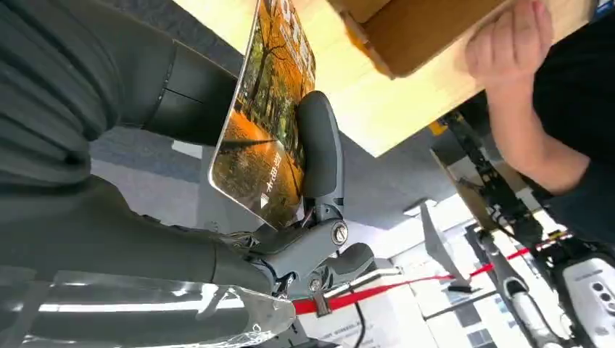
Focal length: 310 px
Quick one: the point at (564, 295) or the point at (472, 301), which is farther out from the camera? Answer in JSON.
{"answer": "point at (472, 301)"}
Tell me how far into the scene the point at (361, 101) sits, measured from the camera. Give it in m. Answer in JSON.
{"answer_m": 0.45}
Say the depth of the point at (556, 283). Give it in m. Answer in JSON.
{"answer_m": 1.43}
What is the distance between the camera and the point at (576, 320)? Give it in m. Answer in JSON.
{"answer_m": 1.34}
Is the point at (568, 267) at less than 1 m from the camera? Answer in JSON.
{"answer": false}
